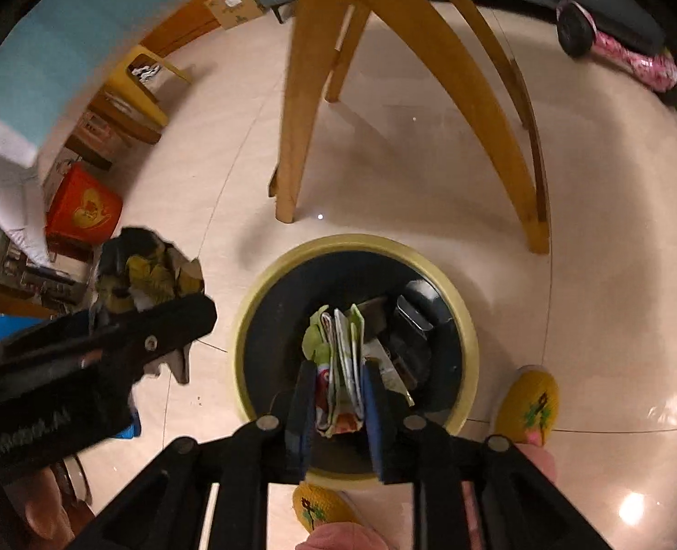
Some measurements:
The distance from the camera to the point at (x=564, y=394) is 0.343 m.
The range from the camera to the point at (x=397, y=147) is 0.562 m.
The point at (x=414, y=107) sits 0.582 m from the camera.
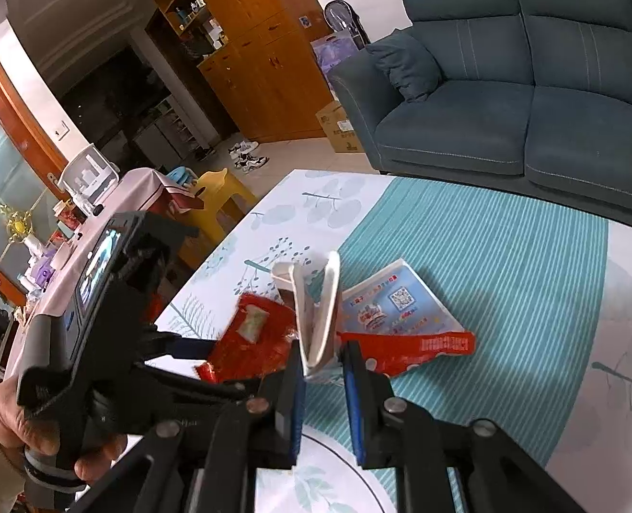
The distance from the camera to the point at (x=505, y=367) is 0.141 m.
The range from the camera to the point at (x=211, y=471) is 0.048 m.
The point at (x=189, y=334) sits 0.294 m from the camera.
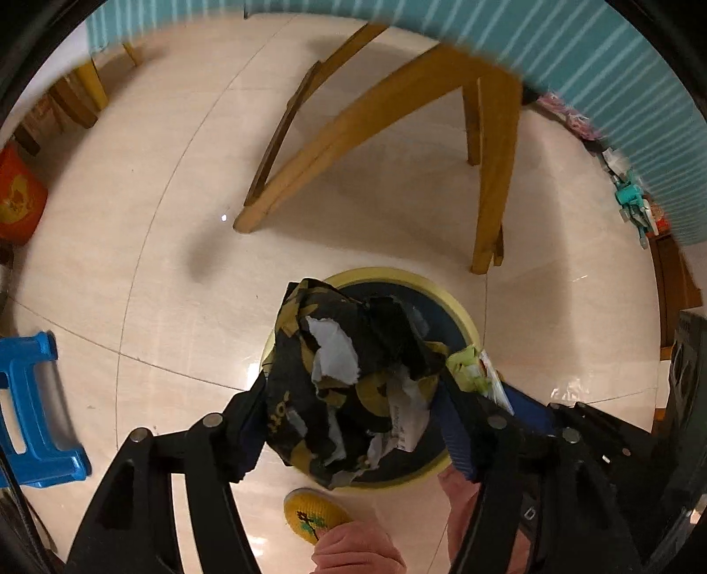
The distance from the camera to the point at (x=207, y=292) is 0.469 m.
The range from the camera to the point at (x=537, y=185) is 0.675 m.
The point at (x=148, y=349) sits 0.427 m from the camera.
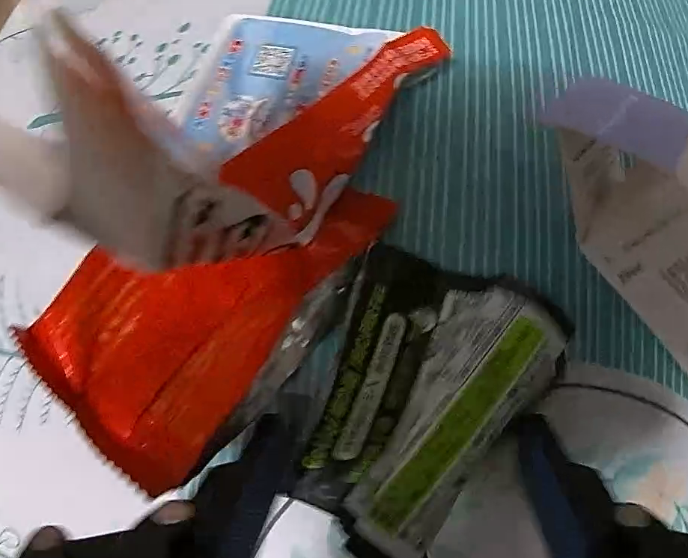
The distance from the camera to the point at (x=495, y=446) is 0.119 m.
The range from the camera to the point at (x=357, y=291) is 0.122 m.
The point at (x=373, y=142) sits 0.144 m from the camera.
